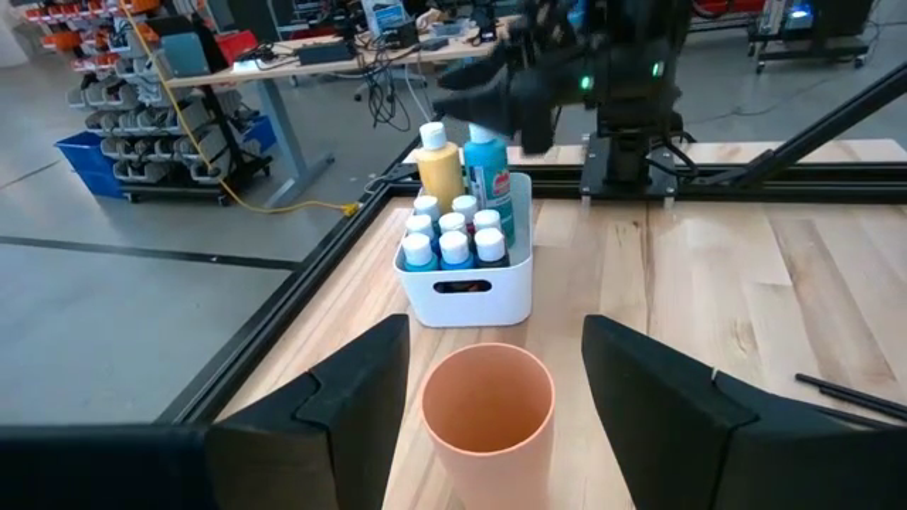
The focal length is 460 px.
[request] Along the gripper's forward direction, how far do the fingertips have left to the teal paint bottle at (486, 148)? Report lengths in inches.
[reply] 15.0
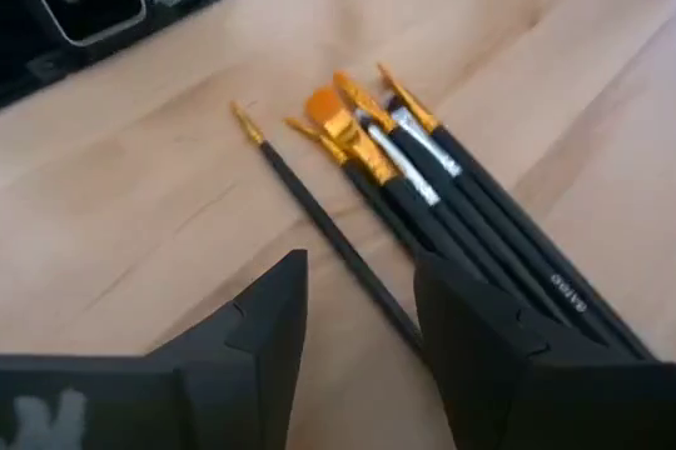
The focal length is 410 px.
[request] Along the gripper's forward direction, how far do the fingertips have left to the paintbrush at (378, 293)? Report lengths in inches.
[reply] 0.3
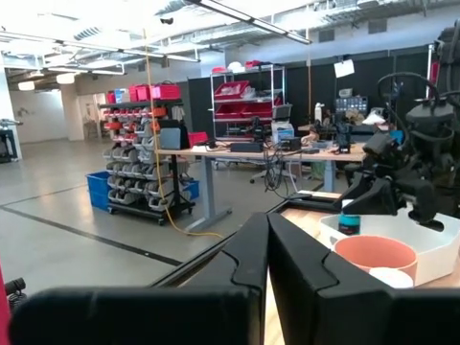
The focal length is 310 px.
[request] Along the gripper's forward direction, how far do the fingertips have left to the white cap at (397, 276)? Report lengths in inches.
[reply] 2.6
